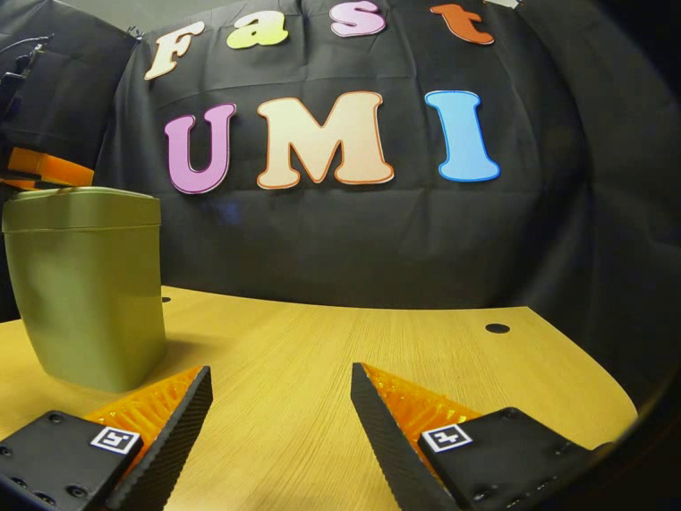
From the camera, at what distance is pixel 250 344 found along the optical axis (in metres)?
0.509

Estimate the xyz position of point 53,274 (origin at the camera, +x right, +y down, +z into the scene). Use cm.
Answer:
(-32.8, 3.3, 20.1)

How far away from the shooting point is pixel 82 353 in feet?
0.749

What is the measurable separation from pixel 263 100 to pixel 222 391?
2.859ft

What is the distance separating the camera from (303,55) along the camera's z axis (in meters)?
0.702

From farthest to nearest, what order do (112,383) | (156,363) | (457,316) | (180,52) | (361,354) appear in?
(180,52), (457,316), (361,354), (156,363), (112,383)

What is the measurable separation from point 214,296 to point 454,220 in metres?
0.753

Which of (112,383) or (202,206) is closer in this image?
(112,383)

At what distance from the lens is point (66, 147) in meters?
0.614

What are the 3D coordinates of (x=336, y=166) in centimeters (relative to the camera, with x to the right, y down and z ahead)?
(-0.6, -27.0, 73.1)

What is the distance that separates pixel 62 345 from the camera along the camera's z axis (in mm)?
217

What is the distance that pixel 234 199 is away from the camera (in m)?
0.796

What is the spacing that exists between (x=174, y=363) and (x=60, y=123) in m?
1.094

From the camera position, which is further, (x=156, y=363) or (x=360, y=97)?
(x=360, y=97)

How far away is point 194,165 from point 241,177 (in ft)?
0.648

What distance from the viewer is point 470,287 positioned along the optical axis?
71.9 centimetres

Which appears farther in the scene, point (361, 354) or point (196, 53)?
point (196, 53)

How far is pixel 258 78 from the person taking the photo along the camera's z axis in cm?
73.3

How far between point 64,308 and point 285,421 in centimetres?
31.3

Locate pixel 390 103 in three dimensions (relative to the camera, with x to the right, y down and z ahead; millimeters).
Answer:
(162, -473, 684)

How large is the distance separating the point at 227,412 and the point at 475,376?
36.5 cm

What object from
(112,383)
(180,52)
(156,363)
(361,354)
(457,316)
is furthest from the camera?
(180,52)

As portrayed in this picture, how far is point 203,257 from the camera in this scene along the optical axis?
85.4 centimetres
